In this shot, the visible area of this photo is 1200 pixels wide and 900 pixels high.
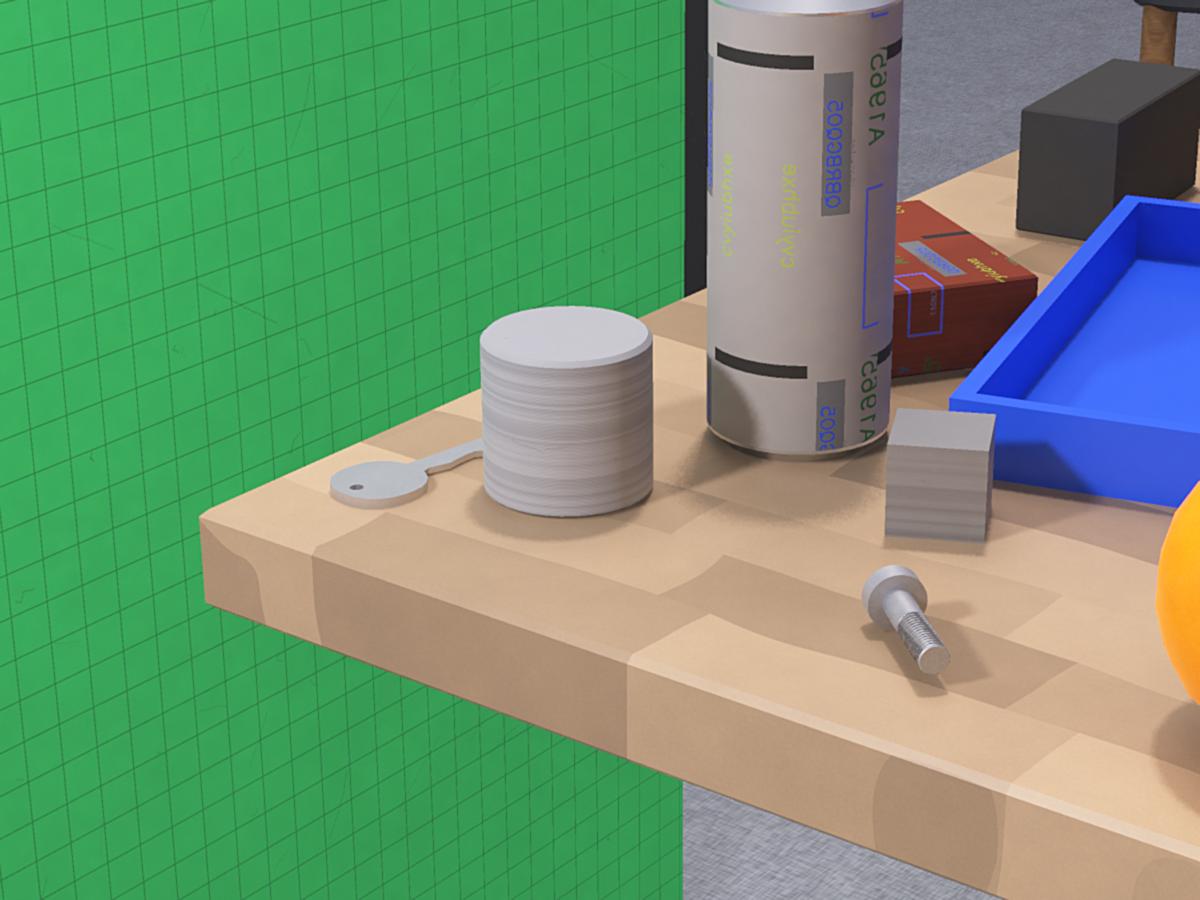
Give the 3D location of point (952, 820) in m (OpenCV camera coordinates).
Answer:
(0.079, 0.083, 0.596)

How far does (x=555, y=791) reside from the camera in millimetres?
1524

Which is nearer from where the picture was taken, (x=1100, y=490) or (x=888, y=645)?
(x=888, y=645)

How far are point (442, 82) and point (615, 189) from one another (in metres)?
0.163

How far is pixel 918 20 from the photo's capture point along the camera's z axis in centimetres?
396.8

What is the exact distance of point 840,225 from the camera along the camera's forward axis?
0.726m

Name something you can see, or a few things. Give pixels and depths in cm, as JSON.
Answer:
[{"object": "block", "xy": [939, 475], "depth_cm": 69.8}, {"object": "cylinder", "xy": [567, 411], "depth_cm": 70.7}]

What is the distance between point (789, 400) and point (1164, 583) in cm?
17.9

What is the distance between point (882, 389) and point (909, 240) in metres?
0.109

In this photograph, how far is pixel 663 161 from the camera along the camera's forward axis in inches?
57.73

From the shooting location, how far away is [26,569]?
1.159 metres

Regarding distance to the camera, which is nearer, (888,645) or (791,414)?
(888,645)

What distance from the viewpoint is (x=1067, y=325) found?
0.834 metres

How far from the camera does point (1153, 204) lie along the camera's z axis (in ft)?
2.971

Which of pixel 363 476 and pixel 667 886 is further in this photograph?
pixel 667 886

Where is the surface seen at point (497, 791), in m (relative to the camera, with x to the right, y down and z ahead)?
(-0.057, 0.190, 1.478)

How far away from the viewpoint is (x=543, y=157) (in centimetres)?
138.1
